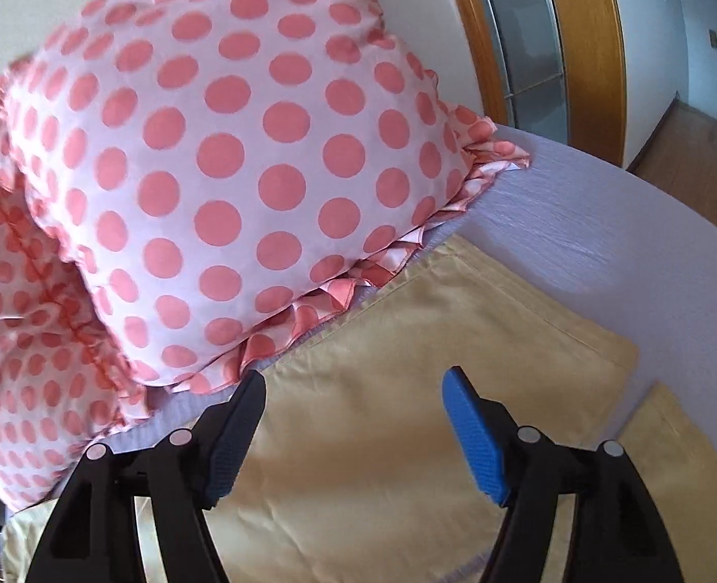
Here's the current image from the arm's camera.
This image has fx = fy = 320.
> Checking: how far is point <103, 154> from my camera right now? (in cm)
12.0 cm or so.
> how far away is point <621, 272> from the camera in this shot
(in cm)
About 16.7 cm from the camera.
> What's the range from the camera to point <244, 136>? (in cm)
15.9 cm.
> What is the direct line distance between point <278, 209> and point <244, 136>? (in cm)
Close to 5.1 cm.
> Are the camera and point <230, 196> separated by more than 10 cm? Reply YES or NO.
YES.
